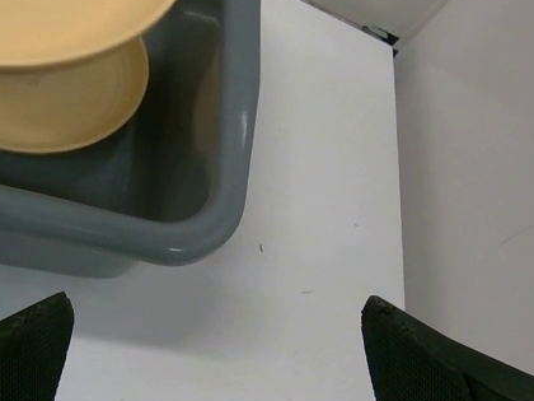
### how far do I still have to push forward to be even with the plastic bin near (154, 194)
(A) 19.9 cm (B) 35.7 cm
A

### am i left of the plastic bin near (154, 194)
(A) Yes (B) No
B

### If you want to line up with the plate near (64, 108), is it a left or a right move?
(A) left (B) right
A

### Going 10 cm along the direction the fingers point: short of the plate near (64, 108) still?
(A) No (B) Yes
B

